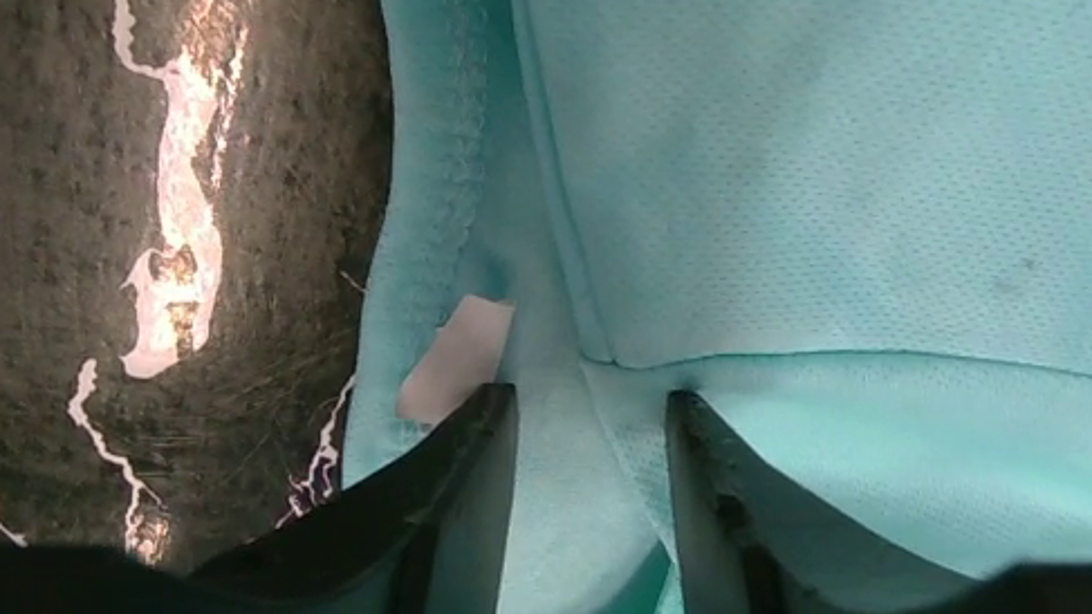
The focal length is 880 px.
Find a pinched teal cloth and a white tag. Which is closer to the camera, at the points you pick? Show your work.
Pinched teal cloth: at (855, 97), depth ≈ 12.1 cm
White tag: at (467, 348), depth ≈ 14.4 cm
Comparison: 12.1 < 14.4
Closer: pinched teal cloth
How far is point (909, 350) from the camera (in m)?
0.140
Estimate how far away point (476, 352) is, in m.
0.145
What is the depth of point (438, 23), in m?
0.121
